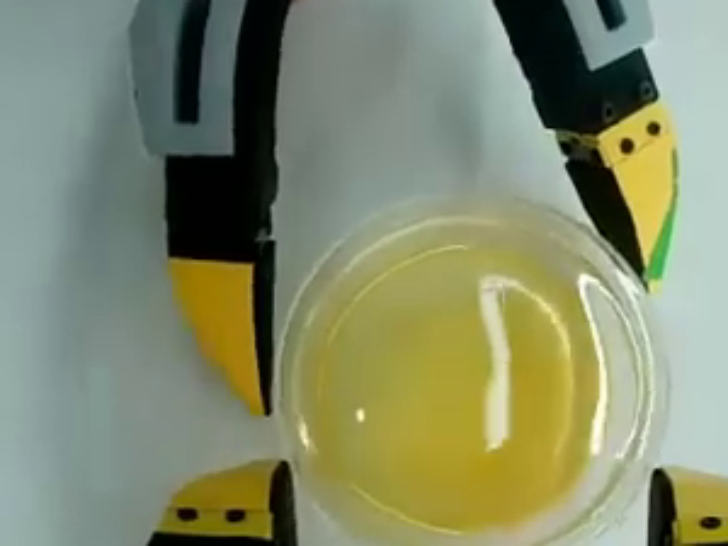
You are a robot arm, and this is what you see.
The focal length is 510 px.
How much distance lies between the spot at pixel [687, 42] and the spot at pixel [479, 1], point to point, in cm? Number only.
10.0
Find the depth of the spot at pixel [481, 486]. Measure in cm. Number only.
12.8
Distance between the spot at pixel [447, 188] and the spot at pixel [590, 127] please
Measure in cm. Number only.
6.2
The spot at pixel [590, 127] is it farther from camera than the spot at pixel [479, 1]?
nope
the depth at the spot at pixel [86, 396], in cm? Number only.
14.8
What distance separates the spot at pixel [481, 486] from the spot at pixel [86, 396], in cm? Number only.
12.5
Has the spot at pixel [447, 188] got more than 40 cm of space between it and the camera?
nope
From the viewpoint of this shot, is the spot at pixel [404, 52] under 40 cm away?
yep
